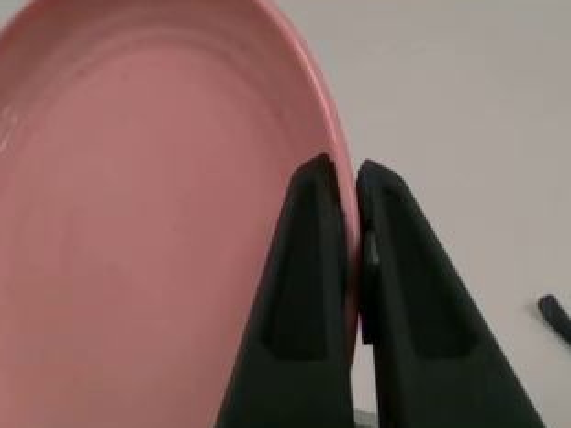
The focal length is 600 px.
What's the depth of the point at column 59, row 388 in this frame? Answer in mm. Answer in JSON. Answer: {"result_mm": 169}
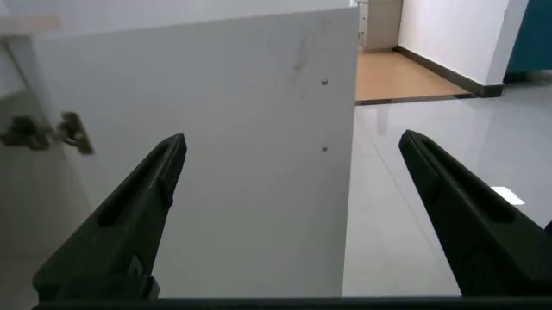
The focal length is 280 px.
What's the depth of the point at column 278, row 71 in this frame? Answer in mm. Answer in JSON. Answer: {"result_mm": 365}
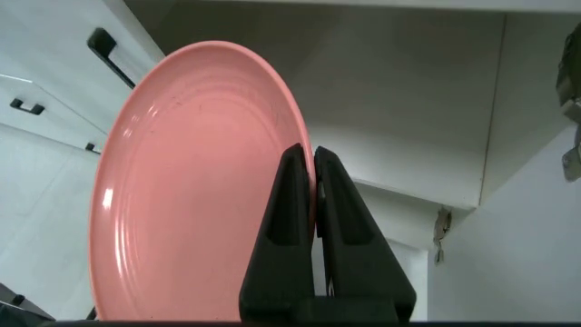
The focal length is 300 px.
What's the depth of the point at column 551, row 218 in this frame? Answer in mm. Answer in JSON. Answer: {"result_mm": 201}
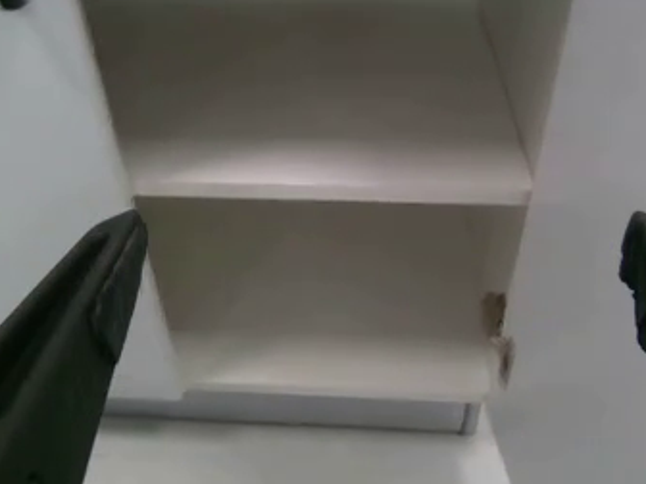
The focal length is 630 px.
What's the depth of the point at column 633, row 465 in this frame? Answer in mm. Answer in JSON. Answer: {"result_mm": 383}
